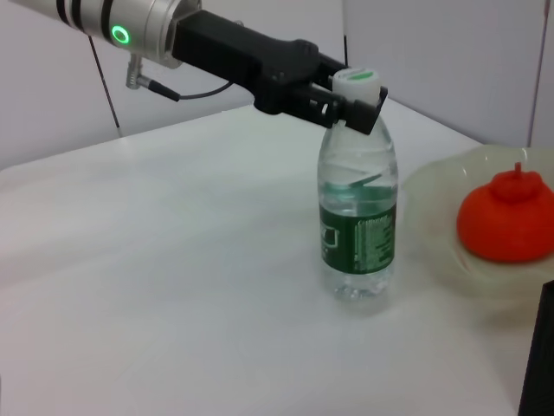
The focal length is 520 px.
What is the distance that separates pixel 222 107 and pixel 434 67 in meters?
0.361

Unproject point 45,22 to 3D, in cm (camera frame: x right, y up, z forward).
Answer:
(-32.8, 25.7, 73.2)

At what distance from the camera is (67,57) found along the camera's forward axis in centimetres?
76.5

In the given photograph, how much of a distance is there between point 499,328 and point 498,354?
0.094 ft

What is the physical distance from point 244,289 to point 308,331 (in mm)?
85

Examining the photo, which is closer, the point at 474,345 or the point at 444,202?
the point at 474,345

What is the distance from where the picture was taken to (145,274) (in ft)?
1.728

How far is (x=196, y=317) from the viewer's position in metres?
0.463

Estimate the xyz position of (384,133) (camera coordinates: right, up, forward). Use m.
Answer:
(0.074, 0.055, 0.382)

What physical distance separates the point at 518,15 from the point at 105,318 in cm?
51.8

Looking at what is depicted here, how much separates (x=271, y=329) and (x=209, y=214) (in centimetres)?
20.9

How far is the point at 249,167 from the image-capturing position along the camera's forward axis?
701 millimetres

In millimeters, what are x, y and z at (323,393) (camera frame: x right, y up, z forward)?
(29, -132, 378)

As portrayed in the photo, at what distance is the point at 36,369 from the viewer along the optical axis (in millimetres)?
433

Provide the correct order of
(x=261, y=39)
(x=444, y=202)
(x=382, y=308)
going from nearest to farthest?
1. (x=261, y=39)
2. (x=382, y=308)
3. (x=444, y=202)

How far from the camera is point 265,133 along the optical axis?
2.605 ft

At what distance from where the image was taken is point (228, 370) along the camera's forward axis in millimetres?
408

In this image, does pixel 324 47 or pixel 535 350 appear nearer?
pixel 535 350

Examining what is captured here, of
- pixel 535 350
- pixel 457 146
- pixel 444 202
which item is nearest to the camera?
pixel 535 350

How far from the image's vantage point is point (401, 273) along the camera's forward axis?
0.480 meters

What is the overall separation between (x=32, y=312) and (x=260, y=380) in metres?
0.242

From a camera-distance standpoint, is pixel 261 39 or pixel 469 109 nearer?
pixel 261 39

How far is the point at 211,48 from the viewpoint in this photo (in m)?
0.380
